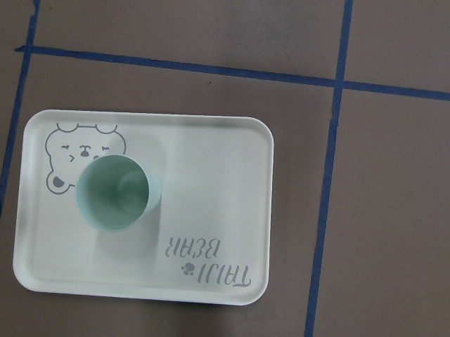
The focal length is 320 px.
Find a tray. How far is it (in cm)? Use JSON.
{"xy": [199, 249], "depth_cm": 39.6}
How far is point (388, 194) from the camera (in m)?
0.393
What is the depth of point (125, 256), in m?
0.399
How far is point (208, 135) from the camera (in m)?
0.404
